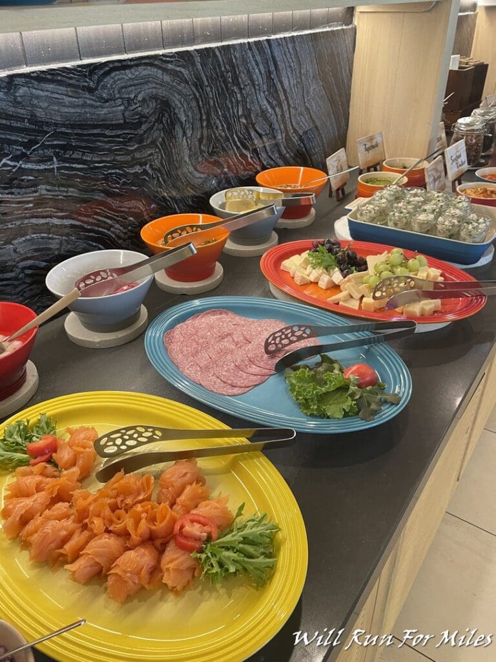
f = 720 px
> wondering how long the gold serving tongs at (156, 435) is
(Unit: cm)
25.8 cm or so.
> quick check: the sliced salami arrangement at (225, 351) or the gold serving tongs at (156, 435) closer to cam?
The gold serving tongs.
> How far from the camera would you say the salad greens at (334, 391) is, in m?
1.024 m.
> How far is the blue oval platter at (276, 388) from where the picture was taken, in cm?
It's about 107.2 cm away.
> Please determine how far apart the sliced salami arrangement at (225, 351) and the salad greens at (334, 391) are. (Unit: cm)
About 19.8 cm.
